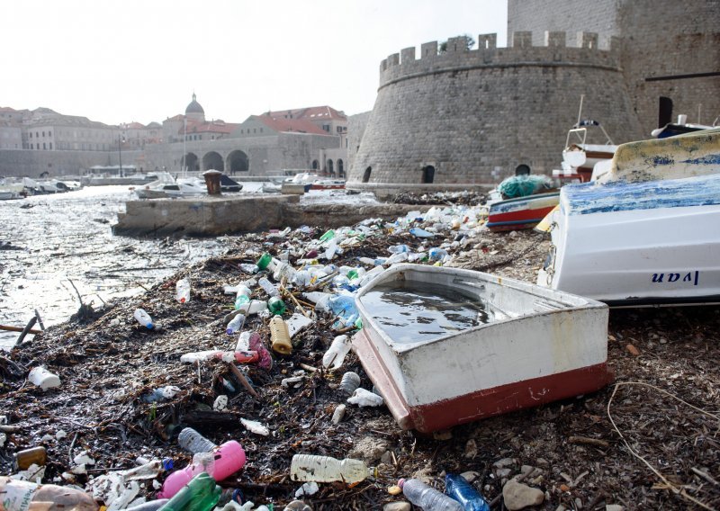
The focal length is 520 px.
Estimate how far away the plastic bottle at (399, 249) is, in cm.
738.3
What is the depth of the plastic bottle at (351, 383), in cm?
344.5
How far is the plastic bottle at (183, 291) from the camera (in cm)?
604.7
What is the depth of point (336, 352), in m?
3.869
